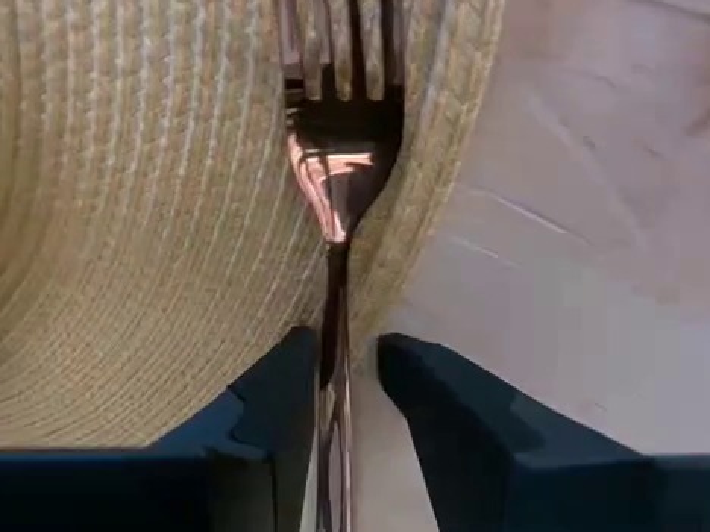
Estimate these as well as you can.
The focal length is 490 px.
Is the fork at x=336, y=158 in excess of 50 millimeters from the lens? yes
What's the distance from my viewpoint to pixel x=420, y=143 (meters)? 0.083
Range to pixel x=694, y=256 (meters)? 0.085
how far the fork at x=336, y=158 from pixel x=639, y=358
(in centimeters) 6.7
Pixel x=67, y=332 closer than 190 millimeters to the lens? yes
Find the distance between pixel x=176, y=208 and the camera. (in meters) 0.096
